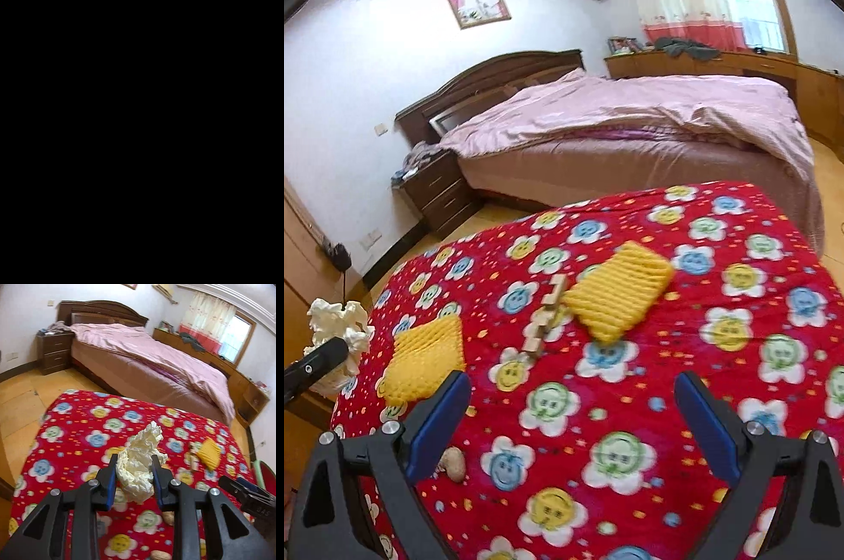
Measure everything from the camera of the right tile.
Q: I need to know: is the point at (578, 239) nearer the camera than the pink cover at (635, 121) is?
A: yes
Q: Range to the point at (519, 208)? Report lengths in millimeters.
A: I'd estimate 1530mm.
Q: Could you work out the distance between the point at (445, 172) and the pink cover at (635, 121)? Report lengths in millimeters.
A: About 1298mm, straight-line.
